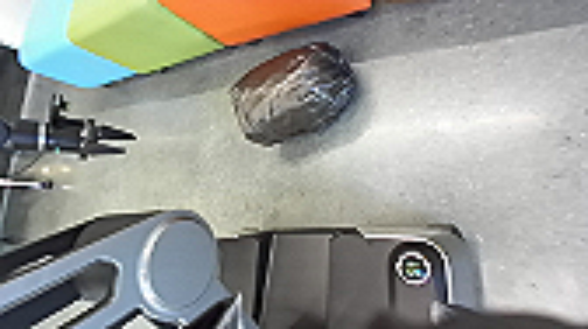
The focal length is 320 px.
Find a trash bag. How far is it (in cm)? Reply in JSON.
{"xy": [295, 96], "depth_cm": 85.1}
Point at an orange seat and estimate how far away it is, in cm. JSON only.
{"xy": [264, 15], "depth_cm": 98.4}
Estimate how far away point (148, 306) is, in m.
0.320
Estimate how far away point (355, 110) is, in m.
0.977
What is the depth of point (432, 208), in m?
0.811
